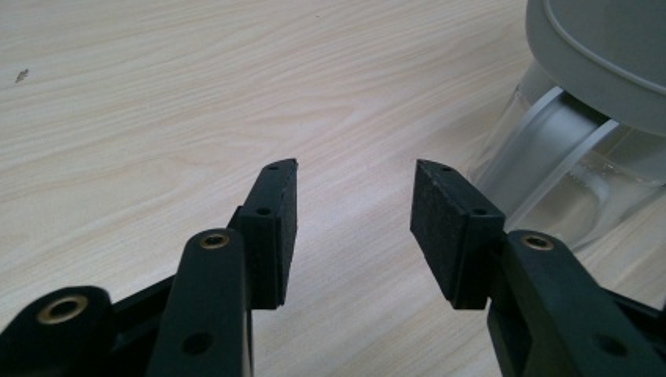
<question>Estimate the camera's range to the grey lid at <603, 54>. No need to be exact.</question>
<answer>10 centimeters</answer>
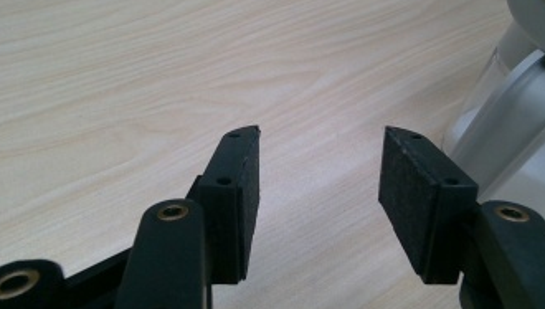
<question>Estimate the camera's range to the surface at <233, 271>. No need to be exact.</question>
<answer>9 centimeters</answer>
